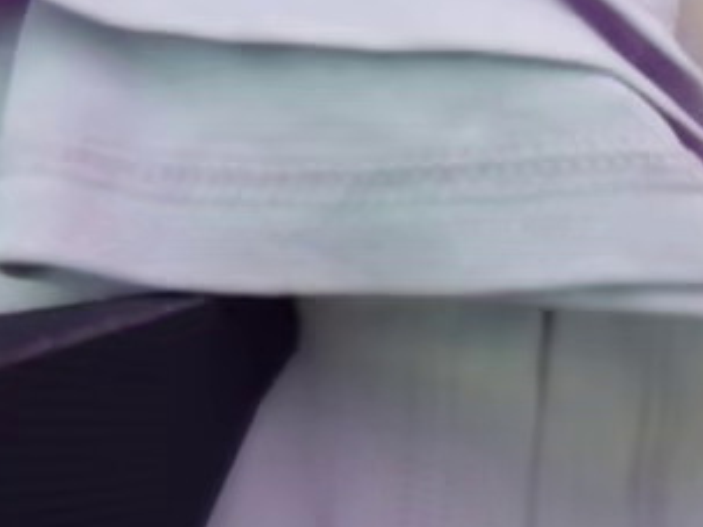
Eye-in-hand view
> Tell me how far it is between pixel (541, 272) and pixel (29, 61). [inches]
2.8 inches
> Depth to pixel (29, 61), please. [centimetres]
9.8 centimetres
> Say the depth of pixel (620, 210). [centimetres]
8.8 centimetres
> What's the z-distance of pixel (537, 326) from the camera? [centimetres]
10.5 centimetres
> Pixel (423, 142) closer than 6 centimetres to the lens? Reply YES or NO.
NO
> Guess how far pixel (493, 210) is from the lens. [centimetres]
9.1 centimetres
